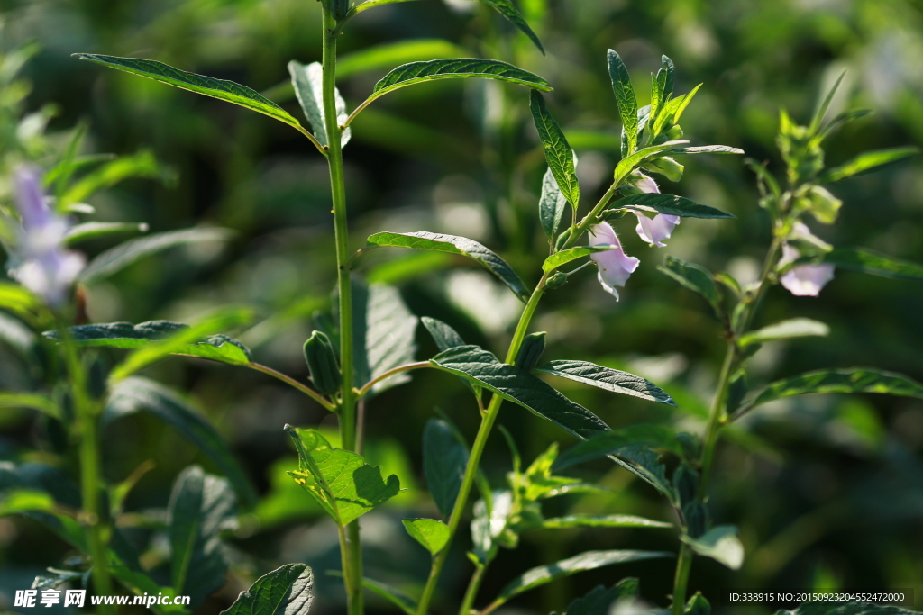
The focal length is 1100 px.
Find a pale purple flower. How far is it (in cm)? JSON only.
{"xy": [41, 243], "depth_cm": 31.3}
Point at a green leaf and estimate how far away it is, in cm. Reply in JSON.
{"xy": [196, 85], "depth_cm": 35.2}
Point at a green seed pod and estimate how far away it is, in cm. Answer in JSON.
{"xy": [322, 363], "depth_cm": 37.5}
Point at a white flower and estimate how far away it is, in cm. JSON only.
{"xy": [611, 258], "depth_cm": 38.0}
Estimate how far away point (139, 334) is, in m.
0.366
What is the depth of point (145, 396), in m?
0.489
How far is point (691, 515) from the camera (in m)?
0.390
